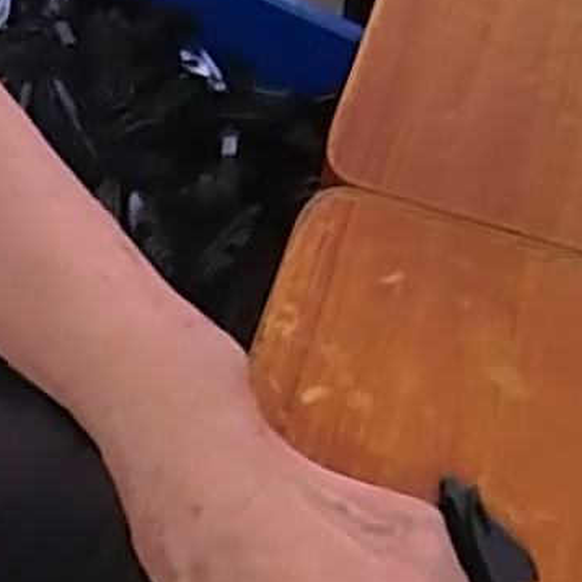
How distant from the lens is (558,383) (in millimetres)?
384

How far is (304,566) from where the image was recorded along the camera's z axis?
29.5 centimetres

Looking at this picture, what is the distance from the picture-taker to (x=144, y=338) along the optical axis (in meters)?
0.318

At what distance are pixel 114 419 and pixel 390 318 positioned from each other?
0.123m

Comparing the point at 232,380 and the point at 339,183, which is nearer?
the point at 232,380

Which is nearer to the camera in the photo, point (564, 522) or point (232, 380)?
point (232, 380)

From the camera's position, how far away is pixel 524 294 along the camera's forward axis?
15.66 inches

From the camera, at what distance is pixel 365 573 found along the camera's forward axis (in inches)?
11.68

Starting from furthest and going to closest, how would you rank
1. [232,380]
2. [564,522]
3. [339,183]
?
[339,183]
[564,522]
[232,380]

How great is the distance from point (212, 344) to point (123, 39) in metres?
0.549

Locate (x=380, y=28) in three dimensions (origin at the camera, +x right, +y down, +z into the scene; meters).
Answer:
(0.038, -0.110, 0.447)

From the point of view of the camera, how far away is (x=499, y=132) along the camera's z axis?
0.437m

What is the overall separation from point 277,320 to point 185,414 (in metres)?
0.084

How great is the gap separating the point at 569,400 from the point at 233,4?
1.801 ft

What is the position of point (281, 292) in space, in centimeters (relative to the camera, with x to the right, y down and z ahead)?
(-0.4, 0.0, 39.0)

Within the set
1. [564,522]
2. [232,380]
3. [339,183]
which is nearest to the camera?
[232,380]

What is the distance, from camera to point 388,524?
315mm

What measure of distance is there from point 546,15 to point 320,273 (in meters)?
0.159

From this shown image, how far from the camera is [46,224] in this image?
0.316 metres

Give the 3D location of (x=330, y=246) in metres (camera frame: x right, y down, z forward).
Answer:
(0.014, -0.016, 0.399)

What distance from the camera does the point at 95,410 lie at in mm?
312

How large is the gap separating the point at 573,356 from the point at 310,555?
14.0cm
